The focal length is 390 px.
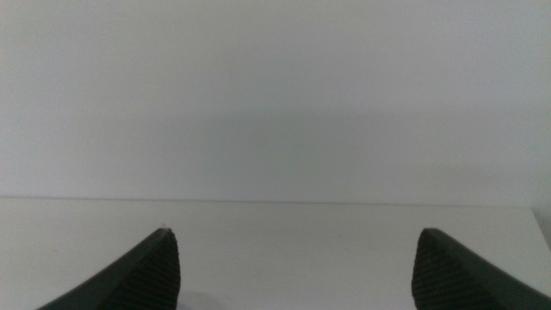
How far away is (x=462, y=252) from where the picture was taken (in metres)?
0.099

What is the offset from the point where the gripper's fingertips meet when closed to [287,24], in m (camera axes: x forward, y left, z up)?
(0.393, -0.009, 0.201)

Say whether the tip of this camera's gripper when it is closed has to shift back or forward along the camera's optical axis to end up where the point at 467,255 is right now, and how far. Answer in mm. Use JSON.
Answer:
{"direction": "back", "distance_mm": 21}

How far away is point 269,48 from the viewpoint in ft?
1.732

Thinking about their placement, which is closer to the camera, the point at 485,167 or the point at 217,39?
the point at 217,39

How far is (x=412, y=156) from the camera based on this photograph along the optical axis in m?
0.570

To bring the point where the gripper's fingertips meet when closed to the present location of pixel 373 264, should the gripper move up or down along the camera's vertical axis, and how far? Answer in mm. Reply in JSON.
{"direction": "down", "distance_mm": 118}

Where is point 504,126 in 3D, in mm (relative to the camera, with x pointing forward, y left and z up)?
(534, -311, 38)

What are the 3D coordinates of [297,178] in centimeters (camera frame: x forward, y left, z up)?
(62.6, -3.5, -3.9)

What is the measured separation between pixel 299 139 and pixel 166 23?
24.4 cm

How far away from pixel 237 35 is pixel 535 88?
39.7 cm

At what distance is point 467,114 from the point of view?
21.05 inches

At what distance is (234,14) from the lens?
51.1 cm

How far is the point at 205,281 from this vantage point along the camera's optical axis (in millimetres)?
541

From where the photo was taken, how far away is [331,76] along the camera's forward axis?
1.760ft

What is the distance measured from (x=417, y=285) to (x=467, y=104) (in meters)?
0.479

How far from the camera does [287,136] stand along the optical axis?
1.913 feet

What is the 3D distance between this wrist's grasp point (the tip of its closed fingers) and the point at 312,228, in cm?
48.4

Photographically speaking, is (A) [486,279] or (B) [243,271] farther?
(B) [243,271]

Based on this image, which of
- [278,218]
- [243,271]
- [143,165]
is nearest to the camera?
[243,271]

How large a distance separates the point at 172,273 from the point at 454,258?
76mm

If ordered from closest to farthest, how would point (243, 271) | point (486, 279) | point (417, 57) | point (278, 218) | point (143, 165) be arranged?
point (486, 279), point (417, 57), point (243, 271), point (278, 218), point (143, 165)

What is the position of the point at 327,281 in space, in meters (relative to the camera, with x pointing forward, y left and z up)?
(0.518, -0.069, -0.168)

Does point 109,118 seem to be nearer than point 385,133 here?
No

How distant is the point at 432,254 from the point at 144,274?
0.075m

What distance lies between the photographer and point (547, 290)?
466 mm

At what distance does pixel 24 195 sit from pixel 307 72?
0.596 m
